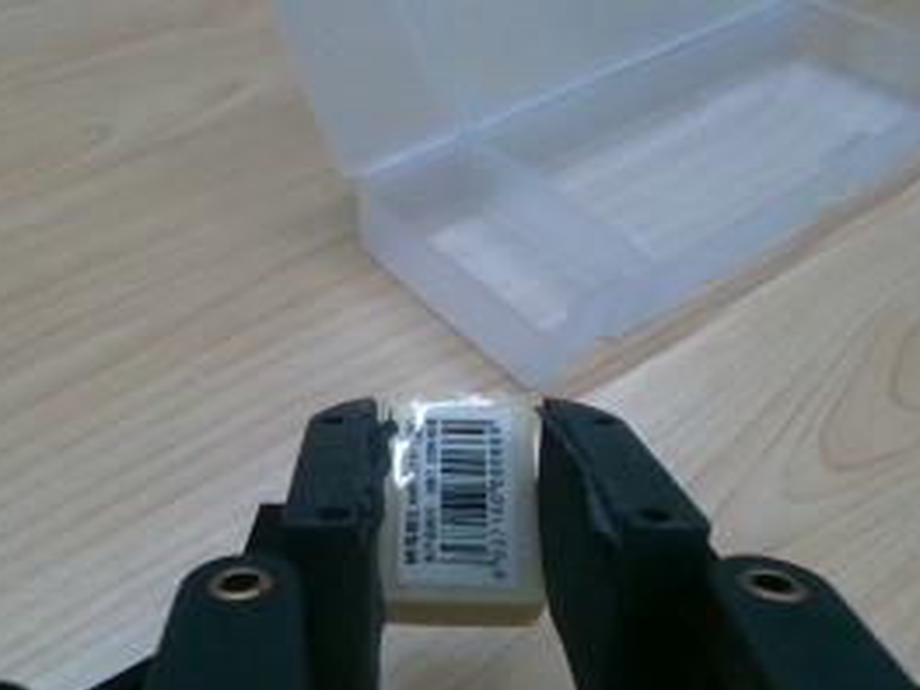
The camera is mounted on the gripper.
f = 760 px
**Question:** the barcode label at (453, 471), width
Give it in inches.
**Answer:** 0.6 inches

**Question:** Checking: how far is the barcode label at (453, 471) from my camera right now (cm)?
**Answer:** 10.4 centimeters

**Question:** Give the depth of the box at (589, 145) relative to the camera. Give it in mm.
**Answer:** 250 millimeters

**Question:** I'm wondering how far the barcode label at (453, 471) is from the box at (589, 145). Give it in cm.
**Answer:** 18.5 centimeters

